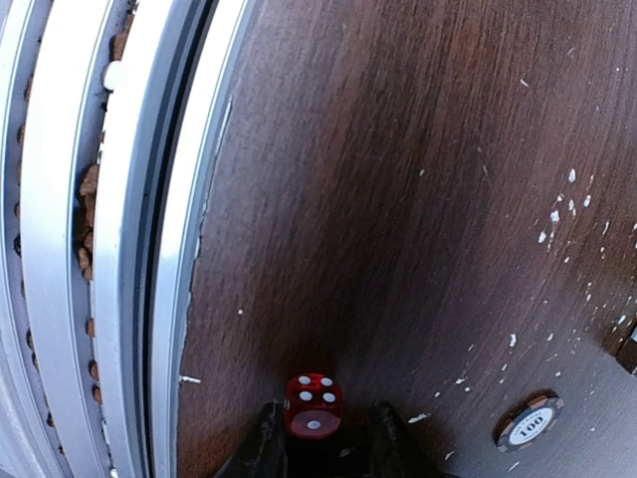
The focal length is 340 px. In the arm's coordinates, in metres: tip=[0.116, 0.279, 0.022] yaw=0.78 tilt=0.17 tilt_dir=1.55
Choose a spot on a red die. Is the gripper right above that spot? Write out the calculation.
Red die: at (313, 397)
Where the gripper would land: (328, 417)
Error right in the picture ≈ -0.004 m
Error up in the picture ≈ 0.010 m
Picture right, in the arm's axes = (cos(yaw), sin(yaw)) = (cos(0.78), sin(0.78)) = (0.711, 0.703)
Picture up, in the arm's axes = (-sin(yaw), cos(yaw)) = (-0.703, 0.711)
Move = error right × picture right + error up × picture up = -0.004 × (0.711, 0.703) + 0.010 × (-0.703, 0.711) = (-0.010, 0.004) m
Goal = tip + move = (0.116, 0.279) + (-0.010, 0.004) = (0.106, 0.283) m
Distance to move = √((-0.010)² + 0.004²) = 0.011 m
Lined up (within 0.02 m)? 0.011 < 0.02, so yes
